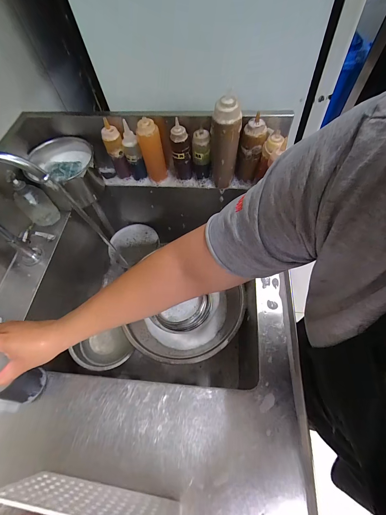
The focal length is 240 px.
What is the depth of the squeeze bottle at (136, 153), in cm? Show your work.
Endpoints: (122, 119), (142, 179)
True size ≈ 17.3 cm
Apparent size = √((142 − 122)² + (179 − 119)²) = 63 px
Distance = focal length × true size / apparent size = 240 × 17.3 / 63 = 65.9 cm
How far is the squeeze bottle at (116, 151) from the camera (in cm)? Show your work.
Endpoints: (103, 117), (127, 178)
True size ≈ 18.0 cm
Apparent size = √((127 − 103)² + (178 − 117)²) = 66 px
Distance = focal length × true size / apparent size = 240 × 18.0 / 66 = 65.5 cm
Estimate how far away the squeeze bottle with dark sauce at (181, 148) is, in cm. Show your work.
Endpoints: (177, 117), (184, 180)
True size ≈ 16.9 cm
Apparent size = √((184 − 177)² + (180 − 117)²) = 63 px
Distance = focal length × true size / apparent size = 240 × 16.9 / 63 = 64.4 cm
